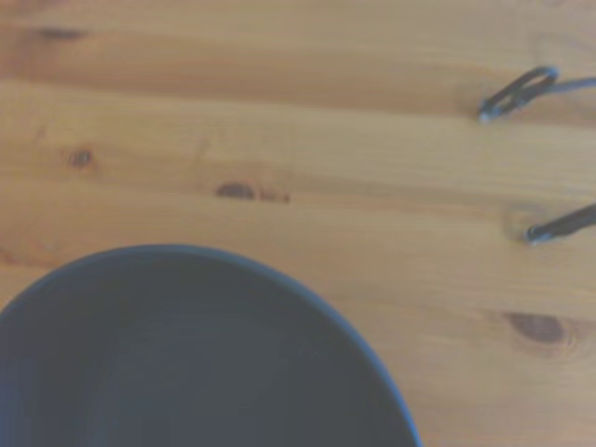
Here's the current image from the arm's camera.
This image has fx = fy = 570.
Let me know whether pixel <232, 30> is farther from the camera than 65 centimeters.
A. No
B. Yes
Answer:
A
